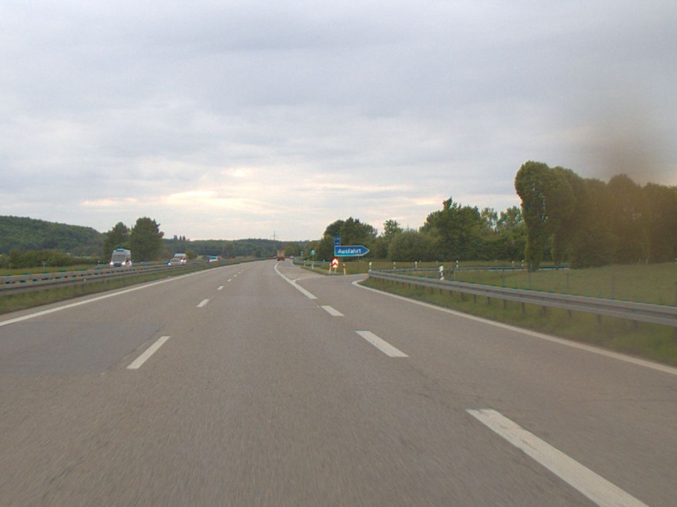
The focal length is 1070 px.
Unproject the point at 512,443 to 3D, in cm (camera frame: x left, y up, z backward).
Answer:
(-145, -152, -903)

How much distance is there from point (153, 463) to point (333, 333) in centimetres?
1398

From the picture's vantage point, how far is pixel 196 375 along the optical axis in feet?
45.4

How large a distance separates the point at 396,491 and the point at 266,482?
90cm

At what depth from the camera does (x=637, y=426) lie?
1005cm

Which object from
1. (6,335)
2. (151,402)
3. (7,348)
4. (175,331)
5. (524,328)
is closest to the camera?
(151,402)

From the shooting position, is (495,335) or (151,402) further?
(495,335)

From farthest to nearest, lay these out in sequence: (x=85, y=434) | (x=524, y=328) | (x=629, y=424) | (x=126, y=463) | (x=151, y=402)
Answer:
(x=524, y=328) > (x=151, y=402) > (x=629, y=424) > (x=85, y=434) > (x=126, y=463)

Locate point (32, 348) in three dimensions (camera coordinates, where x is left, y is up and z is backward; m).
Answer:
(5.11, -1.52, -17.56)

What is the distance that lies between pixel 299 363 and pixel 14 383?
14.6ft

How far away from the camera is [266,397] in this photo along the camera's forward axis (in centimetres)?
1173

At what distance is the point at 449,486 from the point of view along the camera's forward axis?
7266 millimetres

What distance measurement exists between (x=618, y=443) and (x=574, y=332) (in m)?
12.6

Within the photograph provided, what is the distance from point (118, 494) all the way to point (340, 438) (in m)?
2.66

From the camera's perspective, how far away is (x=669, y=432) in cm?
968

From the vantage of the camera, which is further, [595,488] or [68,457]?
[68,457]

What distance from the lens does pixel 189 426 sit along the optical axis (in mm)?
9726

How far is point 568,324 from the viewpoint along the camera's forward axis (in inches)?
908

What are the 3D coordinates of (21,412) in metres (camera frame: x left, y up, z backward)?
(3.12, -1.49, -10.34)

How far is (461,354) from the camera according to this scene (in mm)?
17490

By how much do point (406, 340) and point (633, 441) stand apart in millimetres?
10909

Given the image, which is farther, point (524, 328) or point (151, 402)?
point (524, 328)

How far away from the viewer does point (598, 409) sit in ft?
36.6
